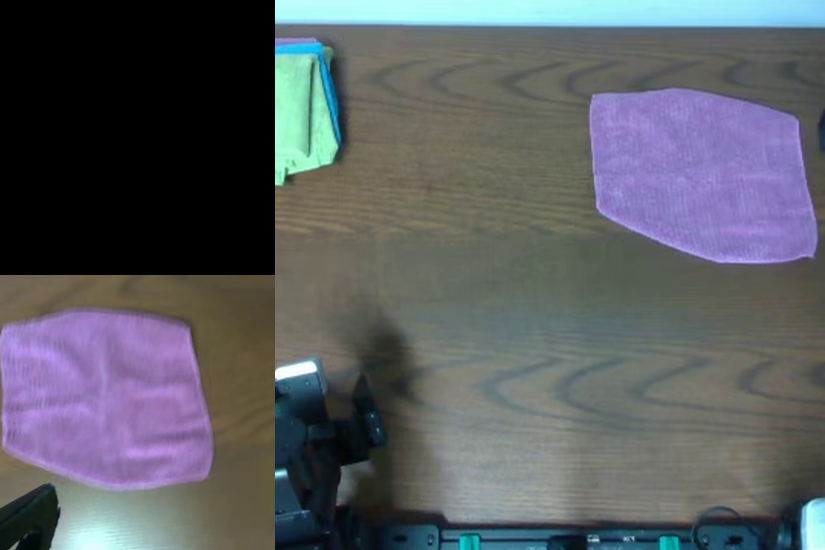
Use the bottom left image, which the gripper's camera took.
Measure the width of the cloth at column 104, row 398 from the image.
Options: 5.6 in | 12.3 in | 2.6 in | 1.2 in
12.3 in
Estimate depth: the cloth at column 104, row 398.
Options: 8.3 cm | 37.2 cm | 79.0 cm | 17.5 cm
37.2 cm
